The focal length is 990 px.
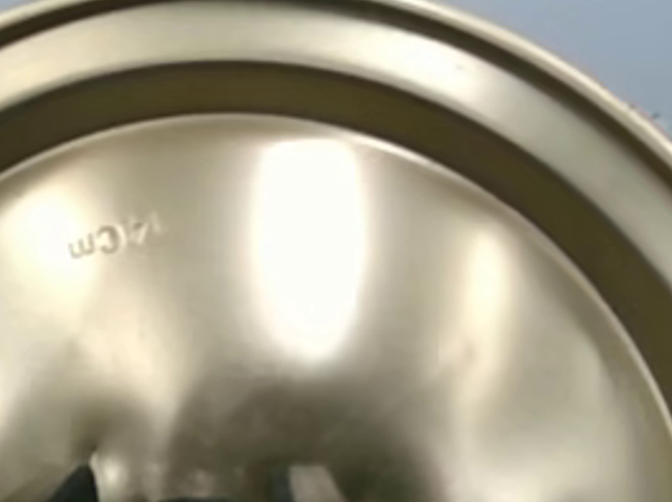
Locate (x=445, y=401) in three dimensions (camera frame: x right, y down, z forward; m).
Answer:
(0.015, 0.022, 0.143)

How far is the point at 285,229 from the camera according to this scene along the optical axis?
14.6 centimetres

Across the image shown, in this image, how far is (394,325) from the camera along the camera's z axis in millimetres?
144

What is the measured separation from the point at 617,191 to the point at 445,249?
0.083 ft

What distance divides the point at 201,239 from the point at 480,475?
0.053m

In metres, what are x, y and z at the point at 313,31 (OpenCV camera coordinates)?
(-0.003, -0.031, 0.140)

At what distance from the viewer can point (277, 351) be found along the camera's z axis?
0.473 feet

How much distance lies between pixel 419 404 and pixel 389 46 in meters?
0.051

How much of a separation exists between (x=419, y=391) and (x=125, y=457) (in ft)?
0.143

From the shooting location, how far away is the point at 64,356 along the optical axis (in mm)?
145

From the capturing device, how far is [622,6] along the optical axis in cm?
45.8

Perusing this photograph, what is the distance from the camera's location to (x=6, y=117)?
0.470 ft

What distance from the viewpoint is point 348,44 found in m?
0.140

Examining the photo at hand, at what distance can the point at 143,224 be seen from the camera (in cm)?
14.7

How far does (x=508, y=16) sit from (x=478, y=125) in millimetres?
327

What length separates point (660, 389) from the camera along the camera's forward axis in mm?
141

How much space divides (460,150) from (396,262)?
18 mm

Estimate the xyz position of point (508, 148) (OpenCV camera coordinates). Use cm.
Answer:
(2.4, -1.4, 13.9)
